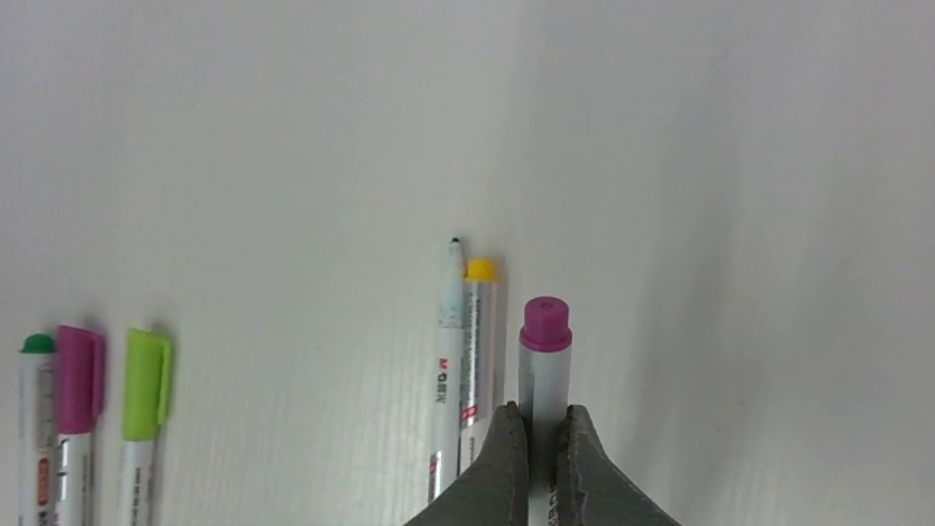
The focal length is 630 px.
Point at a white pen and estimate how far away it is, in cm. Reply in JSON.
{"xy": [446, 397], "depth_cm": 21.6}
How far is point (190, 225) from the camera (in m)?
0.238
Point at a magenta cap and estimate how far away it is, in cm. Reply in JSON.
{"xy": [82, 346], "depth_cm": 24.0}
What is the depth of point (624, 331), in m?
0.211
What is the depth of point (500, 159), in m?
0.217
